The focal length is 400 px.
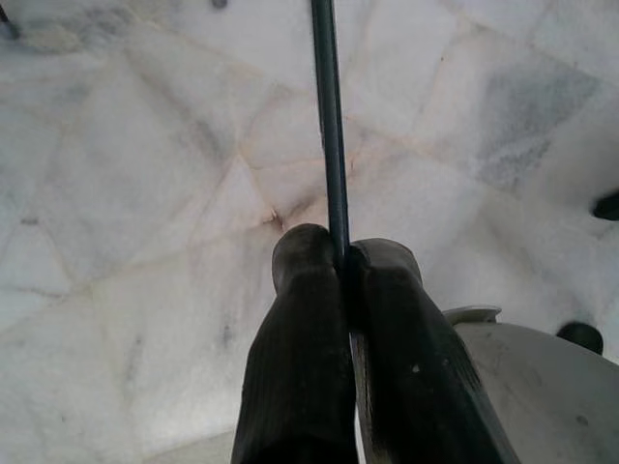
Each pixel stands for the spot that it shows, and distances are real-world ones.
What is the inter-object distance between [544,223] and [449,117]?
233 mm

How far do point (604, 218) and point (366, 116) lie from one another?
419 millimetres

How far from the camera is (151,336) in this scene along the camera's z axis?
27.51 inches

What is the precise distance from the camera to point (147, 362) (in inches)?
27.54

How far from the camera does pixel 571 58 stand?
65.9 cm

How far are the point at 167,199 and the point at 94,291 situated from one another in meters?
0.212

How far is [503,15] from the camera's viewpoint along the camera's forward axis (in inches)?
26.35

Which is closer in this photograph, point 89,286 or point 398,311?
point 398,311

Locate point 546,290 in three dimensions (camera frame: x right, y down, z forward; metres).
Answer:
(0.372, 0.090, 0.632)

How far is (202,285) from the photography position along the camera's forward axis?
69.0cm

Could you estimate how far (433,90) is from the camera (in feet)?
2.196

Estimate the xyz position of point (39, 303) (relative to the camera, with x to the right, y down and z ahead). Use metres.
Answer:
(-0.502, 0.124, 0.714)

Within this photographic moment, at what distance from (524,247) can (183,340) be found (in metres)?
0.598

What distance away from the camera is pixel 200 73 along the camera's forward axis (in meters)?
0.707

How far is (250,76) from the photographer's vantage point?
0.696 m

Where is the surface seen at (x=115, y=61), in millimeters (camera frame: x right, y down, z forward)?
(-370, -322, 726)

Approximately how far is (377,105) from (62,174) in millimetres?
582

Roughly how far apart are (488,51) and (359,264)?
28.59 inches

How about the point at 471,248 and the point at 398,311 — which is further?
the point at 471,248

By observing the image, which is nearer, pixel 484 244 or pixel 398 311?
pixel 398 311

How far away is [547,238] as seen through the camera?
637 mm
